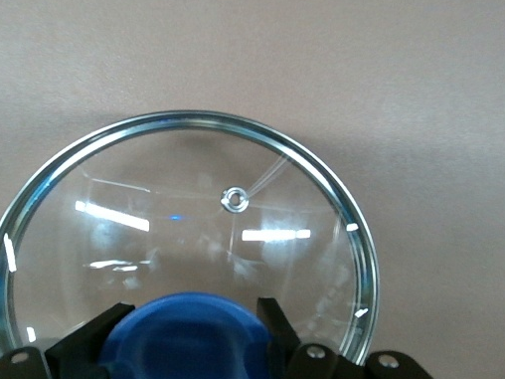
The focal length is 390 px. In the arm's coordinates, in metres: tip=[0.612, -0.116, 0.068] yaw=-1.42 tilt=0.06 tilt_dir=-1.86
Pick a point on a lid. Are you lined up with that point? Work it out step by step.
Lid: at (197, 228)
Going straight down, the gripper lands at: (195, 328)
Error right in the picture ~ 0.001 m
Error up in the picture ~ 0.029 m
Picture right, in the arm's axes = (cos(yaw), sin(yaw)) = (cos(-1.42), sin(-1.42)) = (0.150, -0.989)
Picture up, in the arm's axes = (-sin(yaw), cos(yaw)) = (0.989, 0.150)
Move = error right * picture right + error up * picture up = 0.001 * (0.150, -0.989) + 0.029 * (0.989, 0.150) = (0.029, 0.003) m
Target = tip + move = (0.612, -0.116) + (0.029, 0.003) = (0.641, -0.113) m
Distance to move = sqrt(0.029**2 + 0.003**2) = 0.029 m
Lined up (within 0.02 m)? 0.029 >= 0.02, so no
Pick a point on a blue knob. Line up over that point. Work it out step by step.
Blue knob: at (187, 350)
Going straight down, the gripper lands at: (195, 328)
Error right in the picture ~ -0.002 m
Error up in the picture ~ 0.011 m (as if seen from straight overhead; perspective puts the point's pixel below the landing spot)
Picture right, in the arm's axes = (cos(yaw), sin(yaw)) = (cos(-1.42), sin(-1.42)) = (0.150, -0.989)
Picture up, in the arm's axes = (-sin(yaw), cos(yaw)) = (0.989, 0.150)
Move = error right * picture right + error up * picture up = -0.002 * (0.150, -0.989) + 0.011 * (0.989, 0.150) = (0.011, 0.004) m
Target = tip + move = (0.612, -0.116) + (0.011, 0.004) = (0.623, -0.112) m
Distance to move = sqrt(0.011**2 + 0.004**2) = 0.012 m
Already lined up (within 0.02 m)? 0.012 < 0.02, so yes
